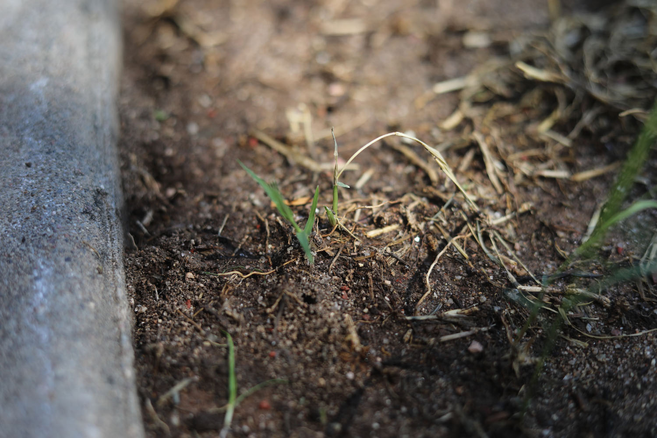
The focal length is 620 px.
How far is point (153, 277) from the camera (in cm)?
19.3
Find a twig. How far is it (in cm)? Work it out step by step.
Location: (249, 273)
Edges: (202, 273), (295, 260)
Span in pixels = sqrt((295 - 202)**2 + (273 - 260)**2) = 94 px
Real span ~ 2.9 cm
Distance = focal length * real span / span in pixels = 620 * 2.9 / 94 = 19.1 cm
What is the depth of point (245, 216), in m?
0.214
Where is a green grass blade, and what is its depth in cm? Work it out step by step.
Location: (274, 197)
Edges: (238, 160), (300, 229)
Span in pixels = sqrt((300 - 238)**2 + (229 - 160)**2) = 93 px
Real span ~ 2.6 cm
Distance = focal length * real span / span in pixels = 620 * 2.6 / 93 = 17.3 cm
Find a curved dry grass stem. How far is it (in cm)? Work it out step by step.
Location: (426, 148)
Edges: (366, 144), (478, 207)
Span in pixels = sqrt((478 - 366)**2 + (207 - 144)**2) = 129 px
Real span ~ 4.0 cm
Distance = focal length * real span / span in pixels = 620 * 4.0 / 129 = 19.2 cm
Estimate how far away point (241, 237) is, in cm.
20.5
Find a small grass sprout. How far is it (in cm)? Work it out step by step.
Location: (288, 211)
Edges: (238, 160), (313, 262)
Span in pixels = sqrt((313 - 238)**2 + (262 - 160)**2) = 127 px
Real span ~ 3.6 cm
Distance = focal length * real span / span in pixels = 620 * 3.6 / 127 = 17.6 cm
